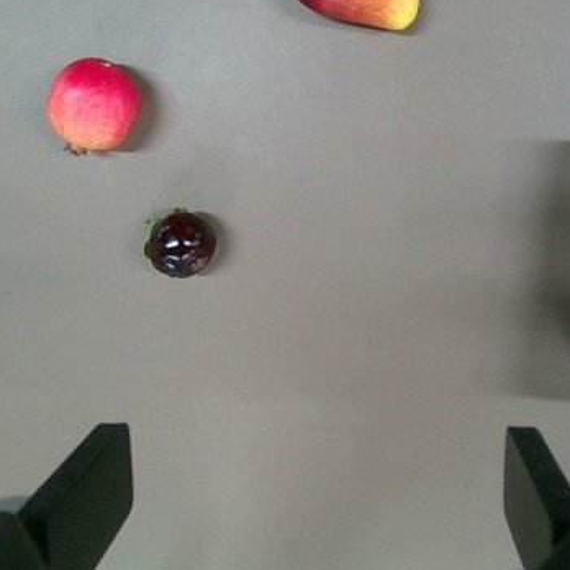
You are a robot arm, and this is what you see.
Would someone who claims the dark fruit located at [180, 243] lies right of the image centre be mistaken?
Yes.

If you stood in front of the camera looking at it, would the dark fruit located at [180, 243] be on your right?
Yes.

